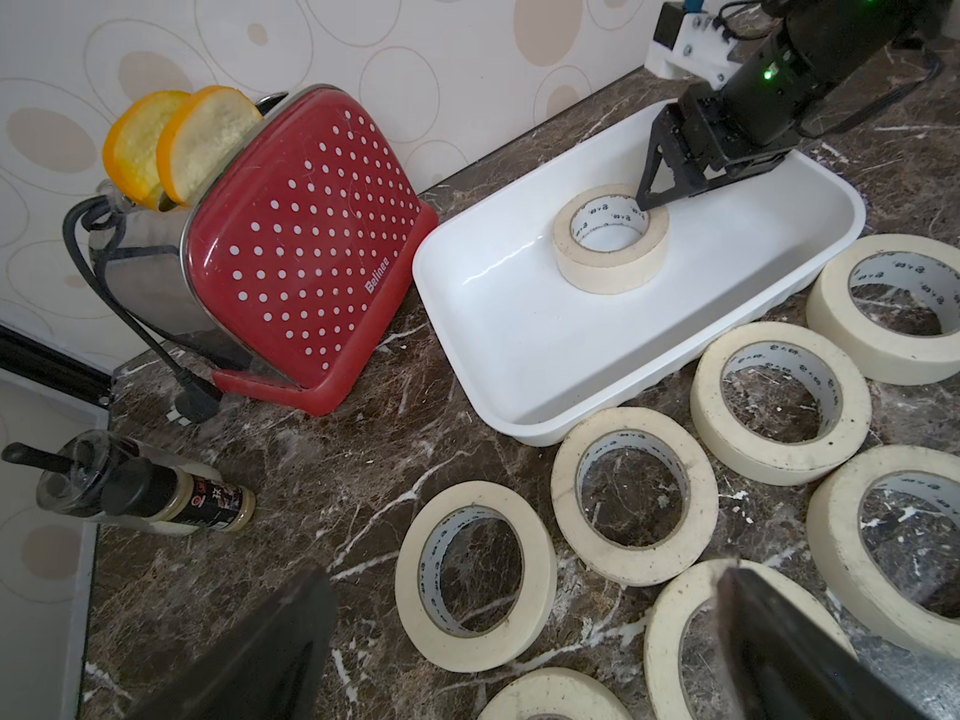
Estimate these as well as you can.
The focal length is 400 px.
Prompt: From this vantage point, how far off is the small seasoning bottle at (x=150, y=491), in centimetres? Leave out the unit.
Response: 30.4

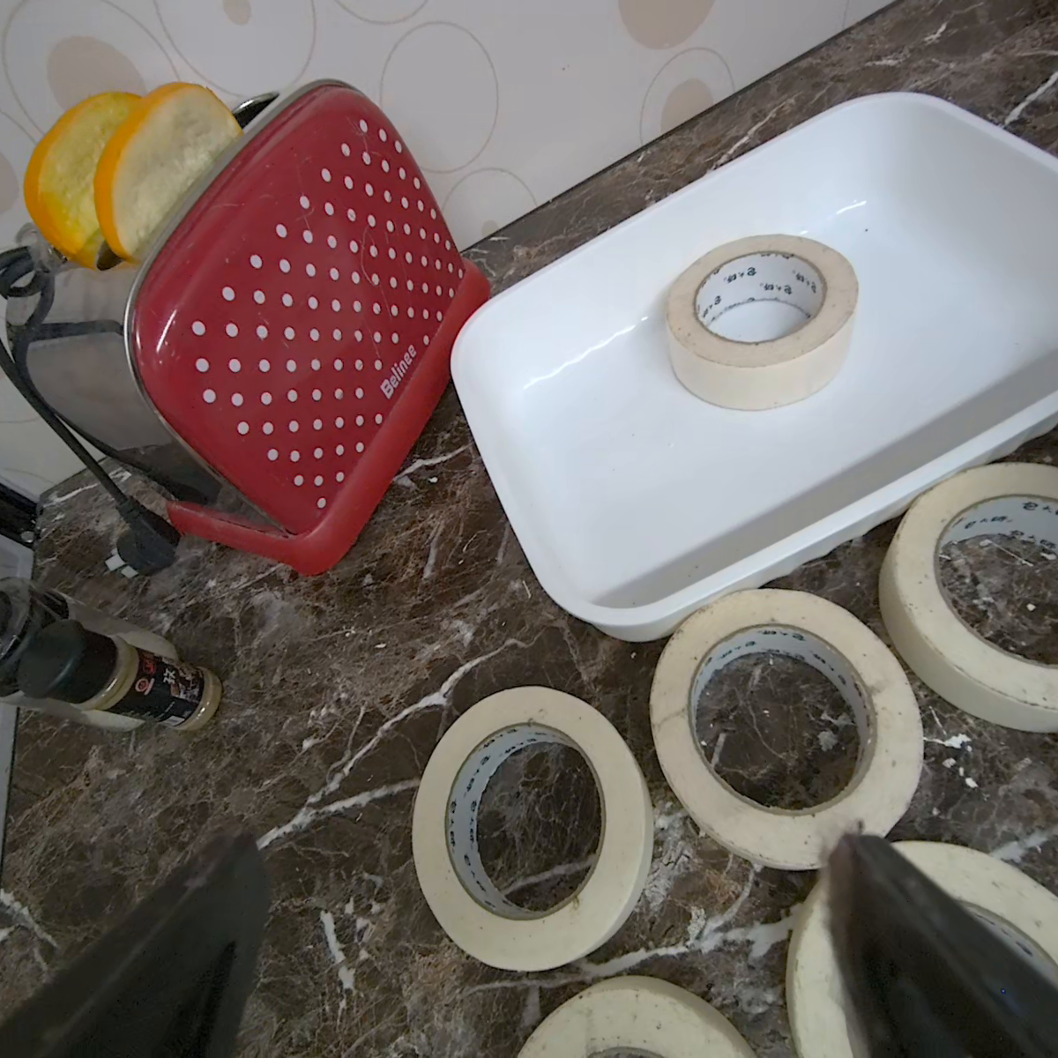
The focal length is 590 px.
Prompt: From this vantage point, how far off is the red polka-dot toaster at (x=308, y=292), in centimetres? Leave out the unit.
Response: 34.7

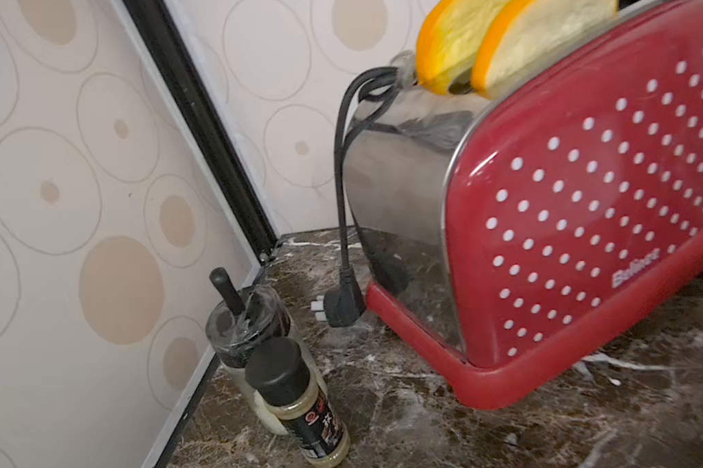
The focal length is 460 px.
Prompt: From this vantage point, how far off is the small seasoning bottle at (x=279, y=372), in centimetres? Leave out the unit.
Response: 29.9

